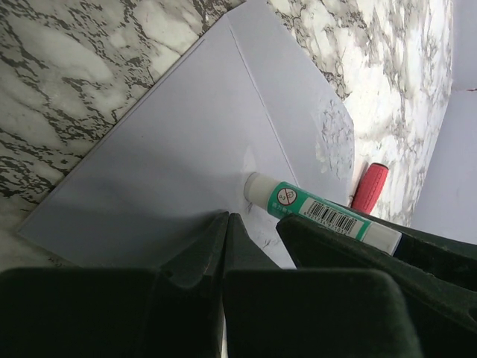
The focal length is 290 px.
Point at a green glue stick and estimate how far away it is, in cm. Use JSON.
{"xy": [280, 198], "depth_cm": 14.7}
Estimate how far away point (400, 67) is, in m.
0.339
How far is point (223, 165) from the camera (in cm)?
14.5
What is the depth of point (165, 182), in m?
0.120
